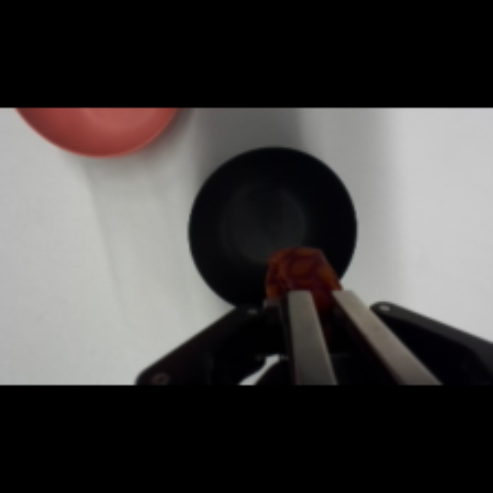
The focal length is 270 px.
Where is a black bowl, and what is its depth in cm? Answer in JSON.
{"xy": [263, 203], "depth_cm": 32.7}
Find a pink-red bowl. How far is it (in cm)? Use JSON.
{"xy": [93, 133], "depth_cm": 30.6}
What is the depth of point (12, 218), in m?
0.32
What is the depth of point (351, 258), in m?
0.28
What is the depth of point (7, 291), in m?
0.34
